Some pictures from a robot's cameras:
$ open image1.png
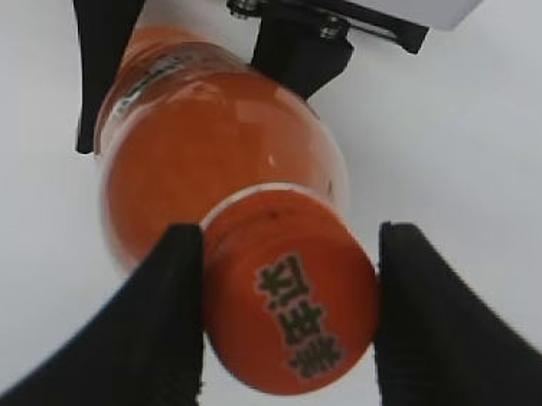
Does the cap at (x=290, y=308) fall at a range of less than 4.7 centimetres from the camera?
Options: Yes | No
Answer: No
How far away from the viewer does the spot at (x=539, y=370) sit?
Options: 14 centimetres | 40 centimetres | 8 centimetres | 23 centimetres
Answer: 8 centimetres
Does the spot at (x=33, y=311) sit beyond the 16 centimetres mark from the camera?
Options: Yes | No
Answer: Yes
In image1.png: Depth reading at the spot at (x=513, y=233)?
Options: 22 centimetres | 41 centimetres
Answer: 41 centimetres
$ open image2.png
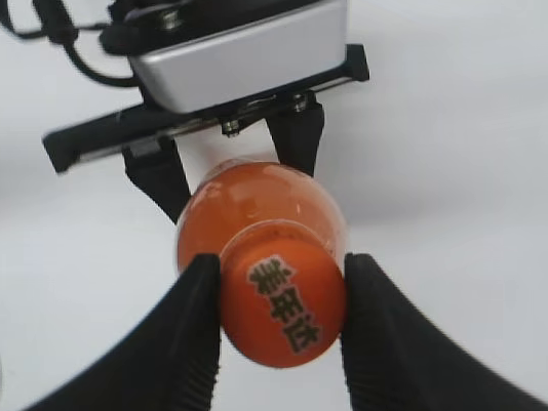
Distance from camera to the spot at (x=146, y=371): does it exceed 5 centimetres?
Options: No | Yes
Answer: Yes
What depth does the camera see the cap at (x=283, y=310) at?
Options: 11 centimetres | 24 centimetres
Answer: 11 centimetres
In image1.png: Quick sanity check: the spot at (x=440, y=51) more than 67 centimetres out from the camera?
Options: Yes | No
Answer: No
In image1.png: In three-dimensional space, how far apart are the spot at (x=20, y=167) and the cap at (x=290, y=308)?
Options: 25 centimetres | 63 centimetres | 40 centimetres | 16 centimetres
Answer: 25 centimetres
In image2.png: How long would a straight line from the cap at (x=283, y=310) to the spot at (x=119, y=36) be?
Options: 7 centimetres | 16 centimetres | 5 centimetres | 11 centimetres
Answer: 11 centimetres
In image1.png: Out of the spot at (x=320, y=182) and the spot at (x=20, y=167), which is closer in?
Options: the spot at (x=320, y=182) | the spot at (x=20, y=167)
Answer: the spot at (x=320, y=182)
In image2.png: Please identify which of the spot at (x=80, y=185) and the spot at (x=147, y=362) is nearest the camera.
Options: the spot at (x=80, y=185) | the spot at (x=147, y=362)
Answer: the spot at (x=147, y=362)
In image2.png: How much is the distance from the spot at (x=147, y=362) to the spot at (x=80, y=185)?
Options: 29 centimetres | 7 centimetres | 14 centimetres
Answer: 29 centimetres
